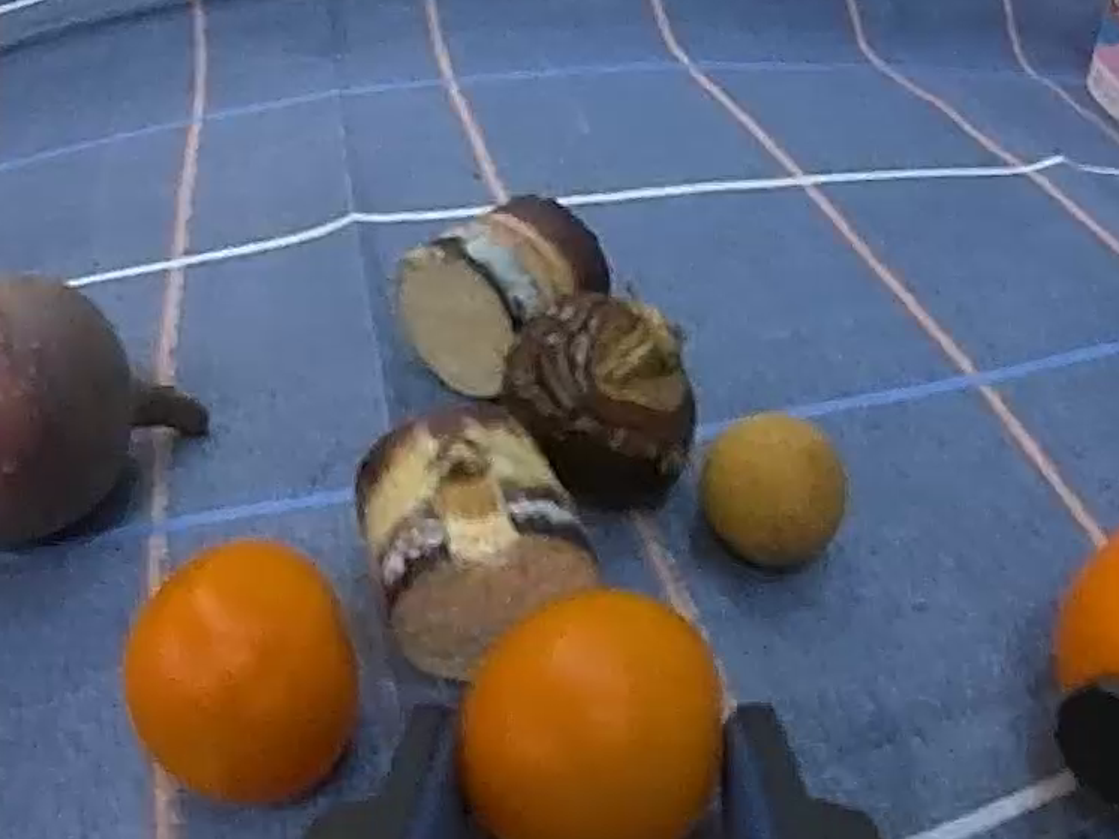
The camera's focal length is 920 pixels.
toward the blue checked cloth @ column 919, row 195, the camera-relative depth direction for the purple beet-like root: farther
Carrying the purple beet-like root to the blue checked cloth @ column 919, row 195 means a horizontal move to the right in the frame.
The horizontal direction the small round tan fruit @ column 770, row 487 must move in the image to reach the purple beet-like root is left.
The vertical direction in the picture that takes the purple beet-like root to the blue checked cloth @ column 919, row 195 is up.
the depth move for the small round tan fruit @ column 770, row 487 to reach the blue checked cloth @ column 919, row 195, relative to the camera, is farther
